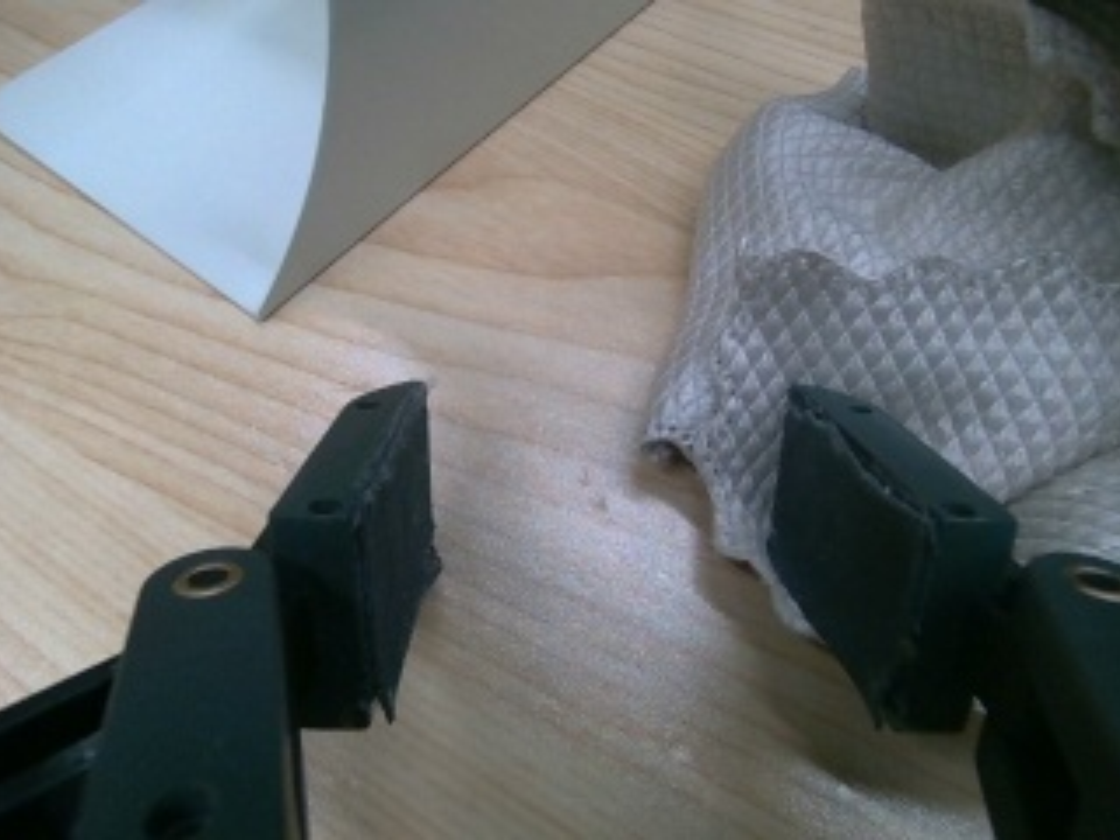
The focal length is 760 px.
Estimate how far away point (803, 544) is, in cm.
8.4
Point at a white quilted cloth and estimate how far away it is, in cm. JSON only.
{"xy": [939, 274], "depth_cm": 9.4}
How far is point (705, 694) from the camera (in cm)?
9.8
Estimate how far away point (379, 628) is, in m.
0.071
